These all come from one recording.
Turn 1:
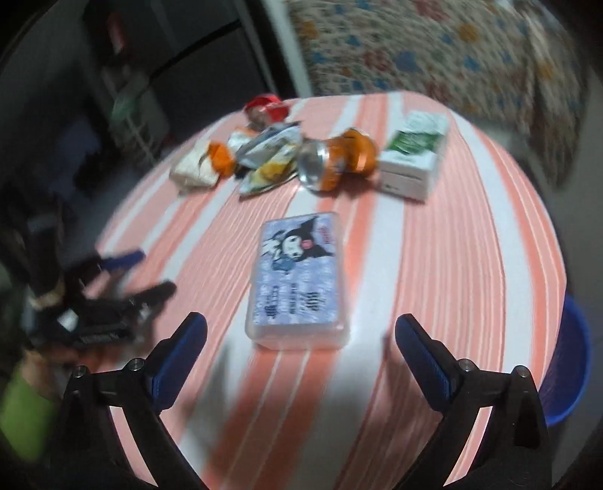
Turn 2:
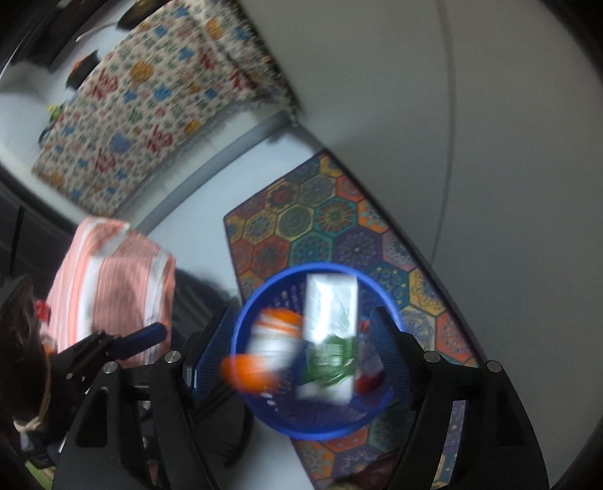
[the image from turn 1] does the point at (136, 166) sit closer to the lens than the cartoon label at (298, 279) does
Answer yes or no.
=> no
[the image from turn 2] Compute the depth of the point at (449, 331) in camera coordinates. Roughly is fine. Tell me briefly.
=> The point at (449, 331) is at a depth of 0.41m.
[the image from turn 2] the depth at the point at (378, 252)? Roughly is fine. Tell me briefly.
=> Measured from the camera, the point at (378, 252) is 0.56m away.
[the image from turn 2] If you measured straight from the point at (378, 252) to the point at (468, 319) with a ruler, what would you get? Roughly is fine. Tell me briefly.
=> Straight-line distance, the point at (378, 252) to the point at (468, 319): 0.29m.
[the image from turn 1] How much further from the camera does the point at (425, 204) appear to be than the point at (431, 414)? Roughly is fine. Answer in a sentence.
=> The distance from the camera to the point at (425, 204) exceeds that to the point at (431, 414) by 0.09m.
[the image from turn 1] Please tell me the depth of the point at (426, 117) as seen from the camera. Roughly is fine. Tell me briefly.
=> The point at (426, 117) appears at a camera distance of 0.20m.
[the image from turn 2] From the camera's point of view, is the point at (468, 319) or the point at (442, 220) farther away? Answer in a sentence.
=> Of the point at (442, 220) and the point at (468, 319), the one with the larger depth is the point at (468, 319).
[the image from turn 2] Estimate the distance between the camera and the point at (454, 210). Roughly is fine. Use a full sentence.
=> The distance between the camera and the point at (454, 210) comes out to 0.23m.
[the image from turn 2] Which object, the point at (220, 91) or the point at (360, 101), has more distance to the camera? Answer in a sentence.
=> Between the point at (220, 91) and the point at (360, 101), the object deeper in the scene is the point at (220, 91).
